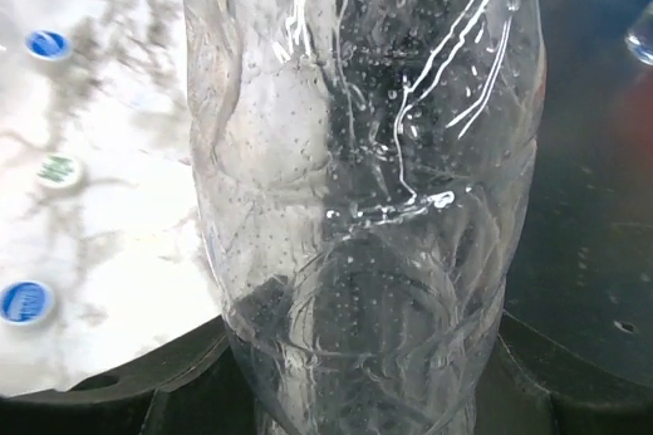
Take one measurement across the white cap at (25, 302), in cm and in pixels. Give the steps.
Real size ~ 2.8 cm
Opposite edges: (25, 280), (25, 326)
Size in the image = 326 - 280 = 46 px
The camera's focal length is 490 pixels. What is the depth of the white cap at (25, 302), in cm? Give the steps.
Distance = focal length * real size / size in the image = 490 * 2.8 / 46 = 29.8 cm
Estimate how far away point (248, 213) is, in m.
0.082
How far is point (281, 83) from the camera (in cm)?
7.4
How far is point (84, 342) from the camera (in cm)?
30.6
